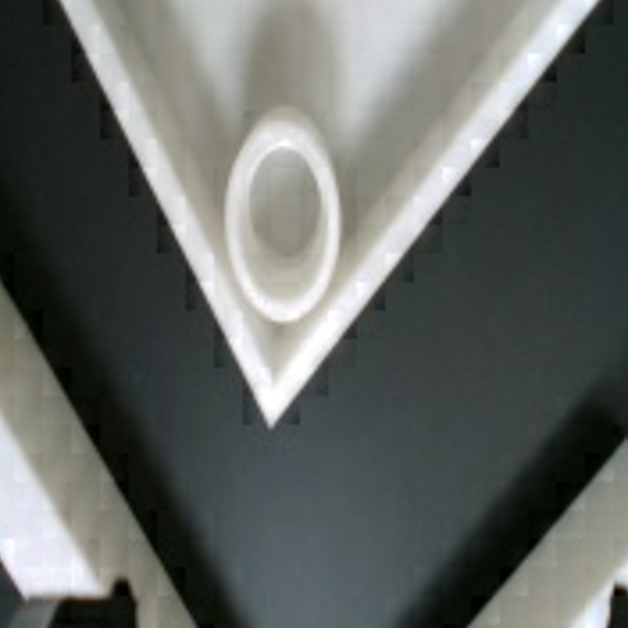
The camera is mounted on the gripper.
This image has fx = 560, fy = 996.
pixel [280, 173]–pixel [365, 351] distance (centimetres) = 4.6
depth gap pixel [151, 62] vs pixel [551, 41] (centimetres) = 3.0
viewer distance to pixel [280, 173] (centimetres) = 18.4
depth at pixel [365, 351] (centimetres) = 19.6
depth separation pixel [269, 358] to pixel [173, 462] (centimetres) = 3.4
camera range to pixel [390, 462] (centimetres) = 20.3
